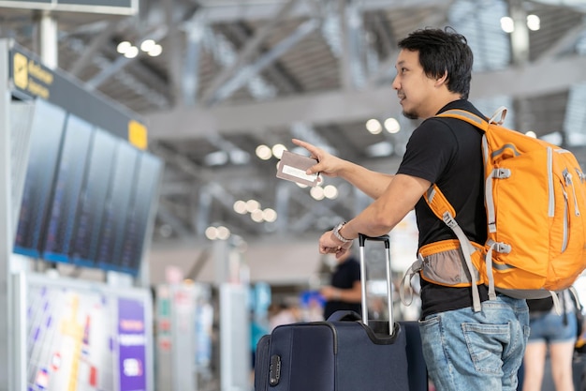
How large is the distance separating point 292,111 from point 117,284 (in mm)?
8145

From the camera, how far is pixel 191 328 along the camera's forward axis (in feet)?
44.8

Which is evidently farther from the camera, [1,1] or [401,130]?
[401,130]

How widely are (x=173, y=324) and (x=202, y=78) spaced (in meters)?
8.44

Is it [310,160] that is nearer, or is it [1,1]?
[310,160]

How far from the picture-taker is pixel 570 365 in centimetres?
594

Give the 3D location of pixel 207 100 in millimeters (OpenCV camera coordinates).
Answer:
(-1526, -1685, 16172)

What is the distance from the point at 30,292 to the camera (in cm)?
562

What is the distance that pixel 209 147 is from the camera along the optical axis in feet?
88.6

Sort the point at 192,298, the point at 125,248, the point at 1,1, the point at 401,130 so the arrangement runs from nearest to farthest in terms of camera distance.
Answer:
1. the point at 1,1
2. the point at 125,248
3. the point at 192,298
4. the point at 401,130

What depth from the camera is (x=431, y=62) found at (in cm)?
294

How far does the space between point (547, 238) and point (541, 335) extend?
337 cm

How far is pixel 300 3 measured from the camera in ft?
52.2

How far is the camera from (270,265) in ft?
102

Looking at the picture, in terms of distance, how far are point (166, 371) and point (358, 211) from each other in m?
17.0

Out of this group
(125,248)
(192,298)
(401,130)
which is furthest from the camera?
(401,130)

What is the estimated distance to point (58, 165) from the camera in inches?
260

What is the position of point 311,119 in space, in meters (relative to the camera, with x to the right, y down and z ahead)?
(0.32, -1.33, 15.91)

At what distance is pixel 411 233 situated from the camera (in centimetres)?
2230

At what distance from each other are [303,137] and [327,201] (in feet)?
37.3

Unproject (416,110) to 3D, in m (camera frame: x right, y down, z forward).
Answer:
(0.41, -0.28, 3.03)

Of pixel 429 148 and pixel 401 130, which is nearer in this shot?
pixel 429 148

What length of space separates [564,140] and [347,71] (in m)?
4.31
